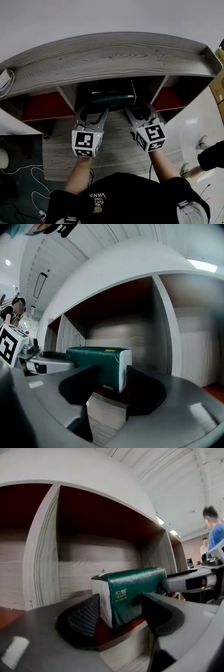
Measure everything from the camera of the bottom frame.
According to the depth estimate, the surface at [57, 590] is 137 mm from the camera.
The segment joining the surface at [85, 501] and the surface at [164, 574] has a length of 208 mm.
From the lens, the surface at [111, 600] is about 77 mm away.
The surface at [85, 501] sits 109 mm from the camera.
